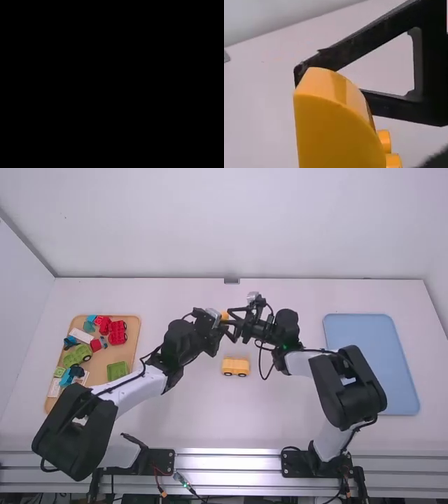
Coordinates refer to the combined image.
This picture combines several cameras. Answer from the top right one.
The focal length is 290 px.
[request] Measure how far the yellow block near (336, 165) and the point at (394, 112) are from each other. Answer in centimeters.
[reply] about 7.7 centimeters
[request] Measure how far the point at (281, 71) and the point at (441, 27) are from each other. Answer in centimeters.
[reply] about 30.1 centimeters
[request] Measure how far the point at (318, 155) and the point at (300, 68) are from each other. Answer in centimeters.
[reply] about 6.2 centimeters
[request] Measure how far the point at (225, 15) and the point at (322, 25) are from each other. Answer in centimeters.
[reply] about 15.2 centimeters
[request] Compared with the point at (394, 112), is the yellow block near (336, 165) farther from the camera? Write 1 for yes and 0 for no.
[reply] 0
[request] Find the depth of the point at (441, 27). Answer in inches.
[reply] about 5.1 inches
